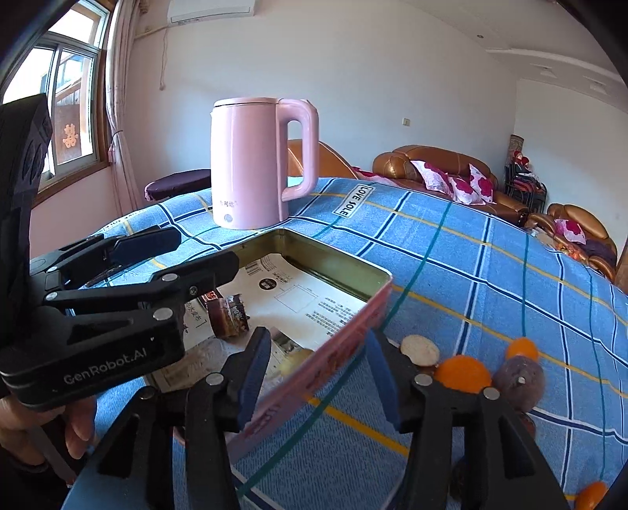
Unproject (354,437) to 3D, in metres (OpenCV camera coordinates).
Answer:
(0.024, 0.107, 0.126)

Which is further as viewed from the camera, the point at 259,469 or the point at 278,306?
the point at 278,306

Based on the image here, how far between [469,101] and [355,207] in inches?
136.28

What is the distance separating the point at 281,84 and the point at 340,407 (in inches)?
93.61

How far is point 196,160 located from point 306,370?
2.27m

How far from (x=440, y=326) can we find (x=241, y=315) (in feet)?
0.60

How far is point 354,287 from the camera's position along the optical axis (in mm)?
242

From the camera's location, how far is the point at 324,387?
0.529 ft

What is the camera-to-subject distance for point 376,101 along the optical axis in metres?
2.00

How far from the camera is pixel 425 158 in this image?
2.22 metres

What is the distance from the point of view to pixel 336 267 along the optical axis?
9.73 inches

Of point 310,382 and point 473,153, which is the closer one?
point 310,382

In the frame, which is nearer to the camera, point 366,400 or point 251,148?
point 366,400

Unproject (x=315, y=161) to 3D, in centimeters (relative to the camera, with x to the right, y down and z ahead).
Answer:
(-0.2, -16.5, 34.0)

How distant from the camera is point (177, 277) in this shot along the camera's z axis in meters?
0.09

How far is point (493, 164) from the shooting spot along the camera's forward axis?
108.86 inches

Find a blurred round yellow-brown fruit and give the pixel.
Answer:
[293, 363]

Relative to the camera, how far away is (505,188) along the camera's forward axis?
8.979 feet
